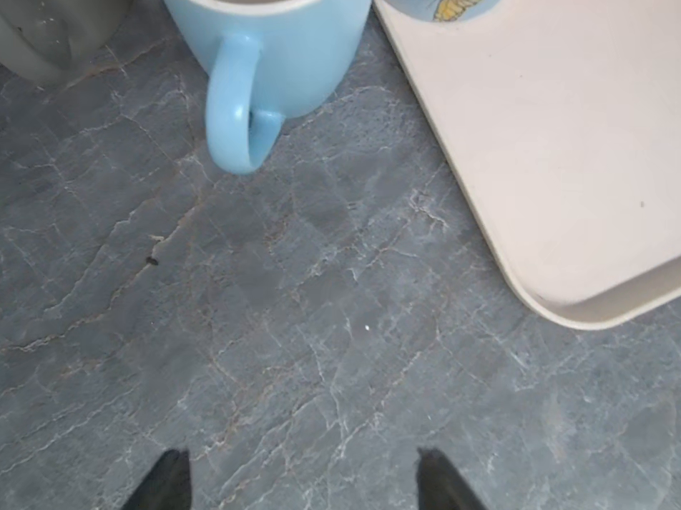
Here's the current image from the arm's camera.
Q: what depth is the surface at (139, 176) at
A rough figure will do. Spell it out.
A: two hundred thirty millimetres
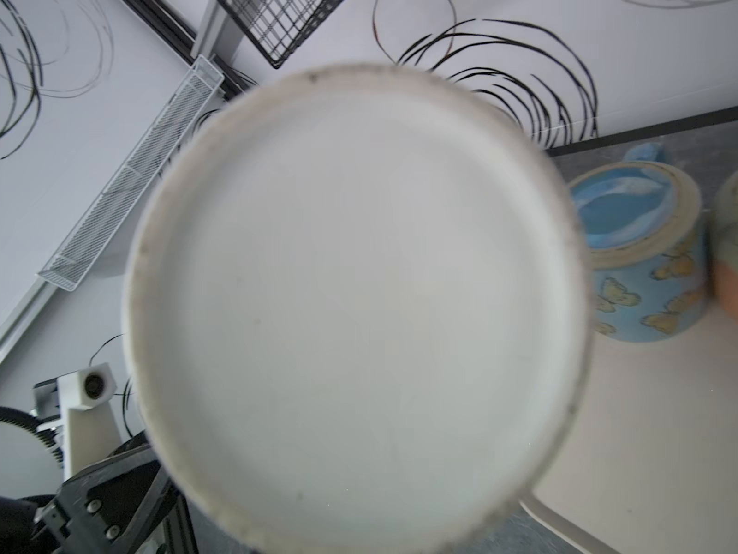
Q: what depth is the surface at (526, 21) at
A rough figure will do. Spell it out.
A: three hundred sixty-three millimetres
